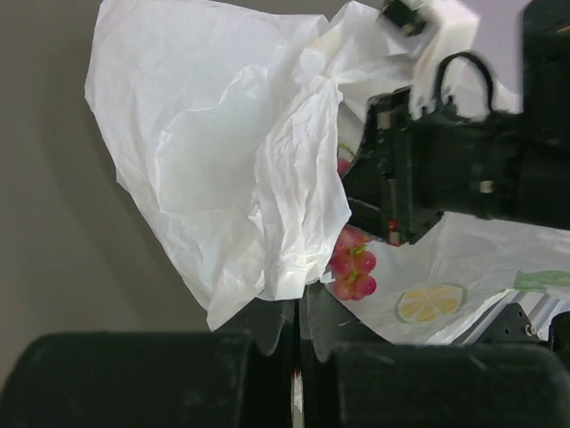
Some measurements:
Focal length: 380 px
- Distance between the green leaf at [546, 278] and the printed yellow lemon slice at [430, 302] please
[A] 154 millimeters
[B] 52 millimeters
[C] 265 millimeters
[D] 89 millimeters
- D
- Please estimate how far the plastic bag at [203, 152] lies from point [320, 169].
[A] 134 millimeters
[B] 86 millimeters
[C] 56 millimeters
- A
- Can you see whether the green leaf at [546, 278] or point [490, 347] is farther from the camera?
[A] point [490, 347]
[B] the green leaf at [546, 278]
- B
